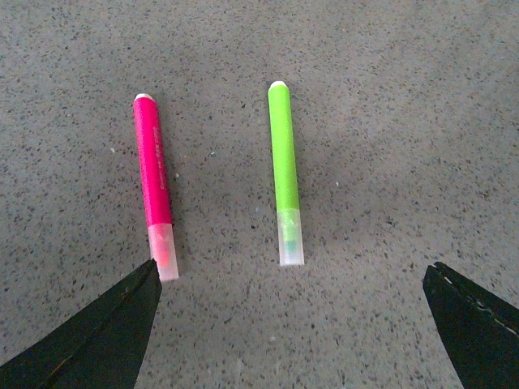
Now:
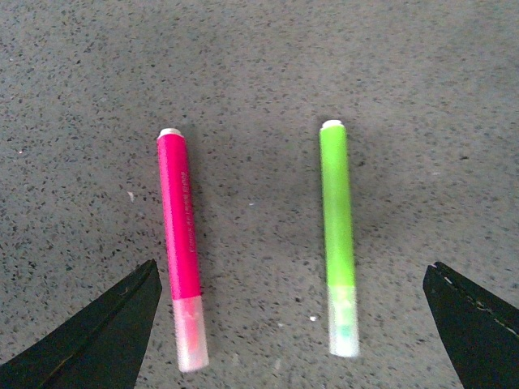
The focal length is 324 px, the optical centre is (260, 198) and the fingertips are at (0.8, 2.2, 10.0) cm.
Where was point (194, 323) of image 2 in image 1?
[165, 244]
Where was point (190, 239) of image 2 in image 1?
[161, 177]
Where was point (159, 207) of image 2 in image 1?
[135, 158]
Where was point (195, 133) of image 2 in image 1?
[165, 100]
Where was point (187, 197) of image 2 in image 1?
[158, 146]
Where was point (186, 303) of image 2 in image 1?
[158, 227]
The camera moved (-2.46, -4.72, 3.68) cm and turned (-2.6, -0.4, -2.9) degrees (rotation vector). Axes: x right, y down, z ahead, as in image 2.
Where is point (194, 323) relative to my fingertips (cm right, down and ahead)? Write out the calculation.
Same point in image 1: (165, 244)
Lens distortion: small
With the camera's turn undone = (165, 244) rotated by (2.6, 0.4, 2.9) degrees = (166, 224)
Disparity in y = 224 - 323 = -99 px
Pixels from centre = 224 - 198 = 26 px
Depth = (focal length * move down - pixels from centre * move ahead) / disparity = (324 * (-4.72) - 26 * 3.68) / (-99) = (-1529.28 - 95.68) / (-99) = -1624.96 / (-99) = 16.4 cm
Right of the camera = (x - centre x) * depth / focal length = (194 - 260) * 16.4 / 324 = -3.3 cm
Down from the camera = (y - centre y) * depth / focal length = (323 - 198) * 16.4 / 324 = 6.3 cm
From the fingertips = (right, down, depth) - fingertips = (-3.3, 6.3, 16.4) - (0.8, 2.2, 10.0) = (-4.1, 4.1, 6.4) cm
Would closing now pinch that exact spot? no
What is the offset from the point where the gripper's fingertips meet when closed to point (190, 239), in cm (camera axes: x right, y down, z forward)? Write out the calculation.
Same point in image 1: (161, 177)
Lens distortion: small
With the camera's turn undone = (161, 177) rotated by (2.6, 0.4, 2.9) degrees = (165, 157)
Disparity in y = 157 - 239 = -82 px
Pixels from centre = 157 - 198 = -41 px
Depth = (focal length * move down - pixels from centre * move ahead) / disparity = (324 * (-4.72) - (-41) * 3.68) / (-82) = (-1529.28 - (-150.88)) / (-82) = -1378.4 / (-82) = 16.8 cm
Right of the camera = (x - centre x) * depth / focal length = (190 - 260) * 16.8 / 324 = -3.6 cm
Down from the camera = (y - centre y) * depth / focal length = (239 - 198) * 16.8 / 324 = 2.1 cm
From the fingertips = (right, down, depth) - fingertips = (-3.6, 2.1, 16.8) - (0.8, 2.2, 10.0) = (-4.4, -0.1, 6.8) cm
Would closing now pinch that exact spot? no
